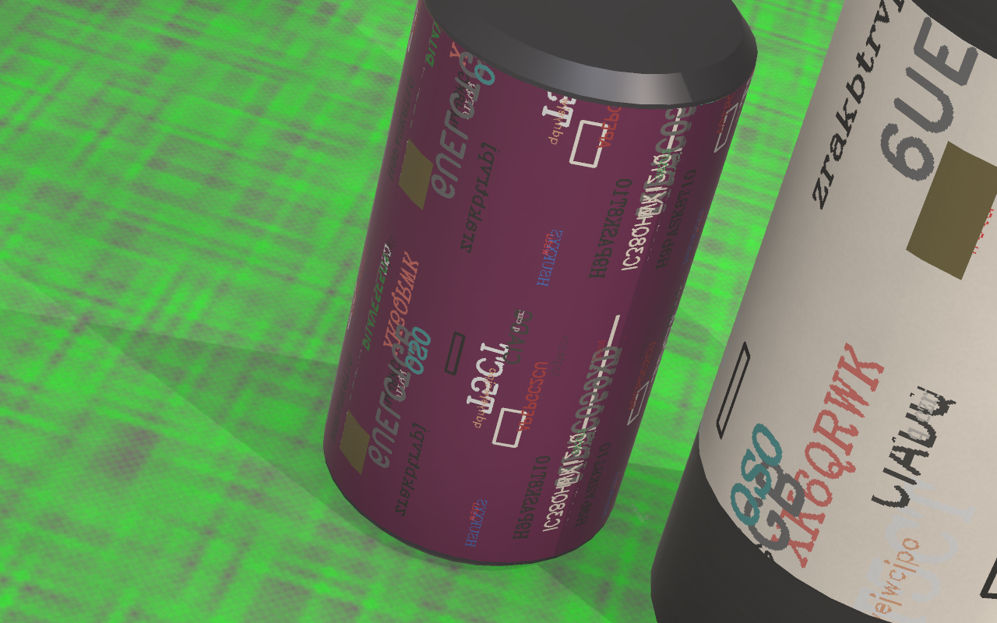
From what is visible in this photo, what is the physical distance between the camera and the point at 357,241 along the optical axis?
553mm

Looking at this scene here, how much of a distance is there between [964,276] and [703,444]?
8.5cm

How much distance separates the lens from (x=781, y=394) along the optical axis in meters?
0.41

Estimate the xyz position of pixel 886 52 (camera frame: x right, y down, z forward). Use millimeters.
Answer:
(66, -44, 374)

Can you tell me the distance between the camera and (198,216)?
0.55m

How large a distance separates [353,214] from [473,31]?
16.8cm

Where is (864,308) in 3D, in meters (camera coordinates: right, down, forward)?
(0.065, 0.000, 0.390)

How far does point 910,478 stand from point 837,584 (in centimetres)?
3.0

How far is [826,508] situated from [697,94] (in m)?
0.08

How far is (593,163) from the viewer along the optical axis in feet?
1.32

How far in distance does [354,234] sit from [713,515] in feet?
0.51

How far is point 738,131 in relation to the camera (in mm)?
641

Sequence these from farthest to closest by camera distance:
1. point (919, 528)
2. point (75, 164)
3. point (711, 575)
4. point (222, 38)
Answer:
1. point (222, 38)
2. point (75, 164)
3. point (711, 575)
4. point (919, 528)

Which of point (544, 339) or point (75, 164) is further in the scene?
point (75, 164)

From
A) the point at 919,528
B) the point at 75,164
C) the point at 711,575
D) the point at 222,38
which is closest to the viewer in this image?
the point at 919,528

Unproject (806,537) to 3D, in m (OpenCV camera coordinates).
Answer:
(0.058, 0.043, 0.416)

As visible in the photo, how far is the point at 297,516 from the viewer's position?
0.47 m

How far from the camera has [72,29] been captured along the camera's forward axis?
607 millimetres

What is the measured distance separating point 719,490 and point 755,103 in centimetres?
24.6

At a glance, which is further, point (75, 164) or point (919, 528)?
point (75, 164)

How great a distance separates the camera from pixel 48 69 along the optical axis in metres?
0.59

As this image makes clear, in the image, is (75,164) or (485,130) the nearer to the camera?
(485,130)

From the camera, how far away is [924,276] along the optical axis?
37.9 centimetres
